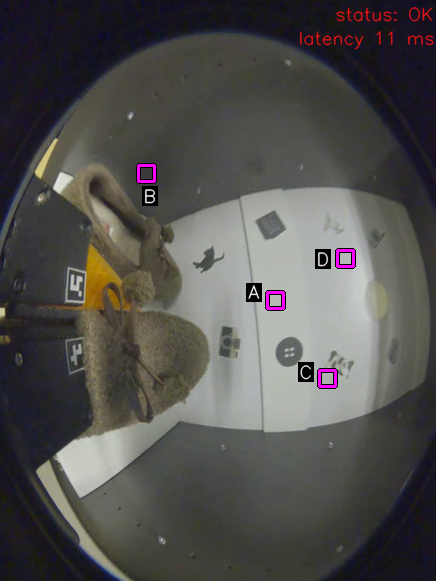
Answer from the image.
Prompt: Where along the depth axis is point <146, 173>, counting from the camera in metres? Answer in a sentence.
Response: The distance from the camera to point <146, 173> is 0.181 m.

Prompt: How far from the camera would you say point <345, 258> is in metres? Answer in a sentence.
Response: The range from the camera to point <345, 258> is 0.209 m.

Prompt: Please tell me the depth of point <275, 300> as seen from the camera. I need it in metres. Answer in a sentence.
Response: The distance from the camera to point <275, 300> is 0.239 m.

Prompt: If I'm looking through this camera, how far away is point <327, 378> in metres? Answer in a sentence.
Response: The distance between the camera and point <327, 378> comes out to 0.201 m.

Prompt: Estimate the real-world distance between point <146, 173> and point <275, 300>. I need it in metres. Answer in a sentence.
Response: A straight line from point <146, 173> to point <275, 300> would be 0.239 m long.

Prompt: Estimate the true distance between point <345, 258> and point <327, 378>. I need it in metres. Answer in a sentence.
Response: The actual distance between point <345, 258> and point <327, 378> is close to 0.166 m.

